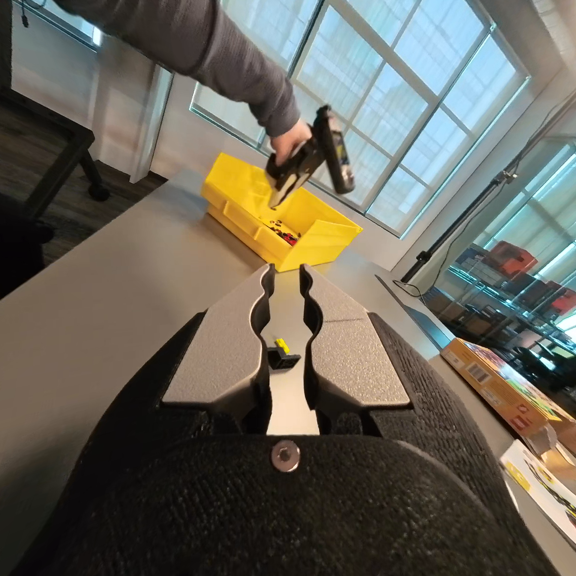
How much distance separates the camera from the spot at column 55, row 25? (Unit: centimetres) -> Roughly 172.7 cm.
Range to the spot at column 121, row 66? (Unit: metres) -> About 1.853 m.
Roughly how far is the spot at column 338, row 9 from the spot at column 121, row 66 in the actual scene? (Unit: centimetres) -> Roughly 188.8 cm in a straight line.
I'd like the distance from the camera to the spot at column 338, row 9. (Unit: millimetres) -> Roughly 2119 mm from the viewpoint.
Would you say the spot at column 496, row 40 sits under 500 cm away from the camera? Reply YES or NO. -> YES
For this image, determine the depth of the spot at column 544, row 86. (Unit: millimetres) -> That's 2632 mm.
